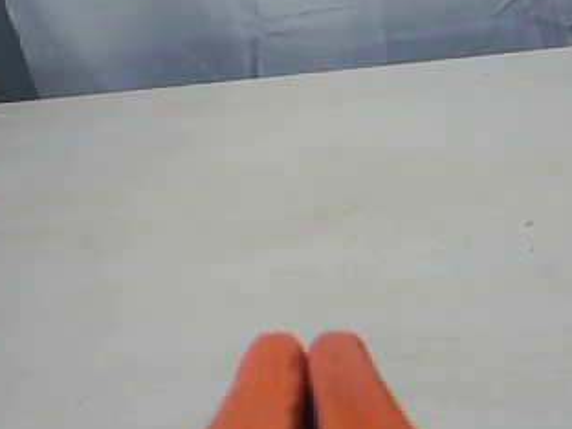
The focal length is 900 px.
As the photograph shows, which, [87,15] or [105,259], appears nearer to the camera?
[105,259]

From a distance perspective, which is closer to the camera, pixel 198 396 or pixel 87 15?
pixel 198 396

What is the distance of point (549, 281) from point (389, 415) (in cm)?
36.8

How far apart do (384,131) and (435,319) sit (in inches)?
8.04

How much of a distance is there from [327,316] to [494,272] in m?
0.087

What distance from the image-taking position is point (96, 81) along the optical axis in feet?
2.514

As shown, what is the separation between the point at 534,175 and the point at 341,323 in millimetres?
168

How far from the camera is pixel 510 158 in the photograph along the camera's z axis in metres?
0.547

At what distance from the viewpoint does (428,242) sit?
48.5 cm

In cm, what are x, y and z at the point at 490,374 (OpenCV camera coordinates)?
(8.8, 6.9, 39.4)

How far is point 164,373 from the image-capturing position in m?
0.428

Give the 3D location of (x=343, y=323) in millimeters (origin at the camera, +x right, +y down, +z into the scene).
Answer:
(28, 52, 438)

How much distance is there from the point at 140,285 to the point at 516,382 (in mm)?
208

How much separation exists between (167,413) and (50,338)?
93 millimetres

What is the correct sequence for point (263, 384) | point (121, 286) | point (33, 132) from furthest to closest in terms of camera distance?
point (33, 132) → point (121, 286) → point (263, 384)

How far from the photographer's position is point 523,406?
0.376 meters

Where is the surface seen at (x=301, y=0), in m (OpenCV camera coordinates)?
(0.012, -0.169, 0.705)

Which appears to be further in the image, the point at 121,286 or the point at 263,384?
the point at 121,286

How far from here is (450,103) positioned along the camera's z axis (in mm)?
625

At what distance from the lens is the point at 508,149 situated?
0.558 m

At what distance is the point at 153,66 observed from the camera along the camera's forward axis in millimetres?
751

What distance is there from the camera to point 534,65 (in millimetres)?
657

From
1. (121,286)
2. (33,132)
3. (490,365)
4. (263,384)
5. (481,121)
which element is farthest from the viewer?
(33,132)
